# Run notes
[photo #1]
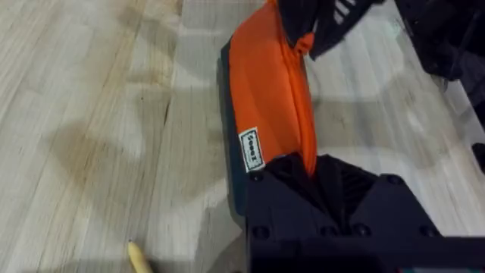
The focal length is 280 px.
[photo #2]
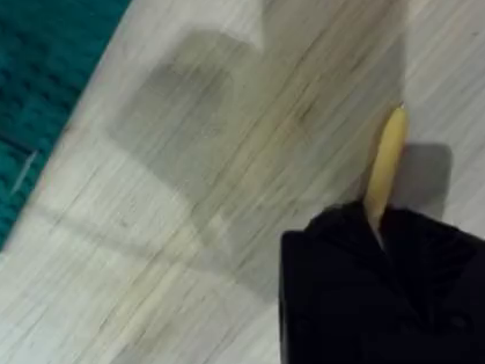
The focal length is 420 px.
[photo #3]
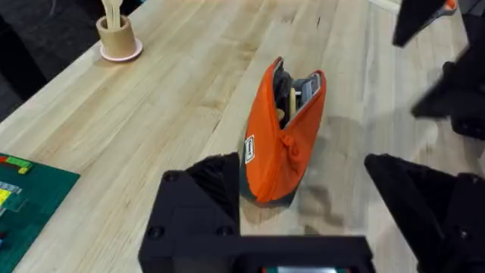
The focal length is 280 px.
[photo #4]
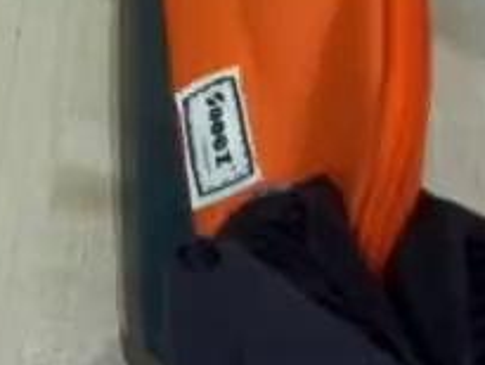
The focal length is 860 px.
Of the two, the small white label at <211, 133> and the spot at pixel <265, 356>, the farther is the small white label at <211, 133>.
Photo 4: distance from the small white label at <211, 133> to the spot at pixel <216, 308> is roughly 66 millimetres
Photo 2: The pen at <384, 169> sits 189 millimetres from the camera.
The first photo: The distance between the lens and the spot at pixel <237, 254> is 239 millimetres.
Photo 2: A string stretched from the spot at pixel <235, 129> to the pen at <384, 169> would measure 71 millimetres.
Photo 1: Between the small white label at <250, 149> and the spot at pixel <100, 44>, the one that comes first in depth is the small white label at <250, 149>.
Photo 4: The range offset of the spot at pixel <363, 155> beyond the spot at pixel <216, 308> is 38 millimetres.
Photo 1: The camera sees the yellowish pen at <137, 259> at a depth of 213 millimetres.
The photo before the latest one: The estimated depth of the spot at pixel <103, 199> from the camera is 366 millimetres.
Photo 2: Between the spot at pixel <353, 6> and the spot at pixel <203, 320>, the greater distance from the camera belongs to the spot at pixel <203, 320>.
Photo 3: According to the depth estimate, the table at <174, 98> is 485 millimetres from the camera.
